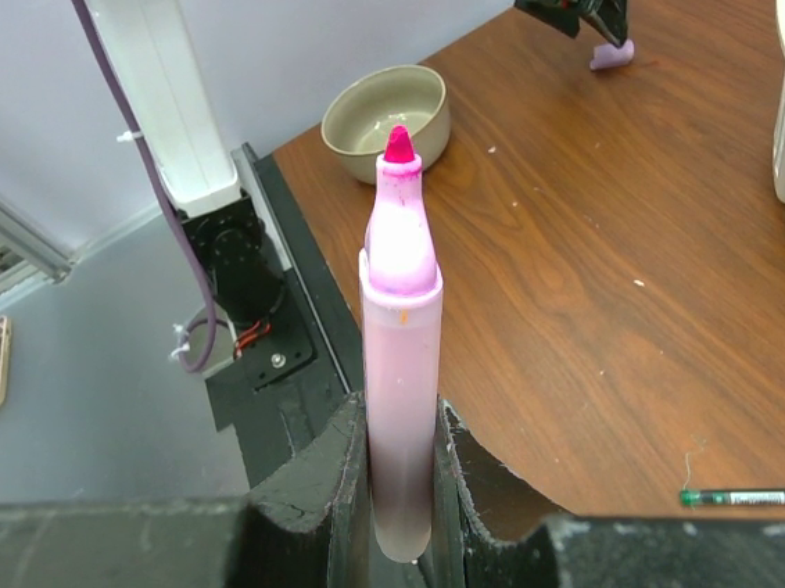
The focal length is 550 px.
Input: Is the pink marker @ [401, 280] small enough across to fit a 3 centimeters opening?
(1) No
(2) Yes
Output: (2) Yes
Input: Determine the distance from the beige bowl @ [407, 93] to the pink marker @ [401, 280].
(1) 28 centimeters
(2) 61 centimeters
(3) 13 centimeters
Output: (2) 61 centimeters
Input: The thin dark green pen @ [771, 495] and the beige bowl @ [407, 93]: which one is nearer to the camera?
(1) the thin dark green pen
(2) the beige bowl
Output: (1) the thin dark green pen
